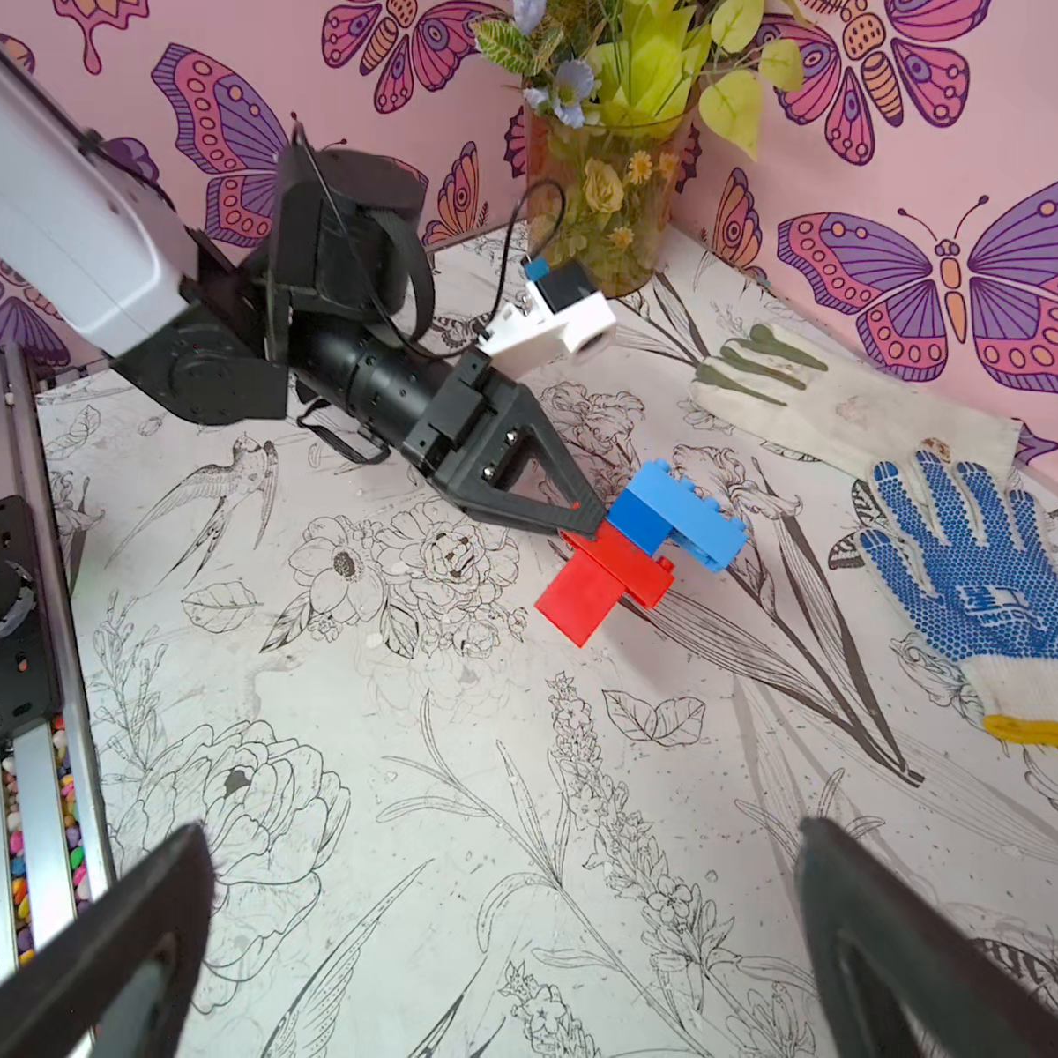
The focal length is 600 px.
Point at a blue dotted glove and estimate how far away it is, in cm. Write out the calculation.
Pixel: (990, 611)
Endpoints: (922, 451), (1026, 742)
Size in the image = √((1026 − 922)² + (742 − 451)²) = 309 px
True size ≈ 21.5 cm
Depth = focal length × true size / size in the image = 600 × 21.5 / 309 = 41.7 cm
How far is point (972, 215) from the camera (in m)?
0.492
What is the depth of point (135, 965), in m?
0.077
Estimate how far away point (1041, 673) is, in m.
0.392
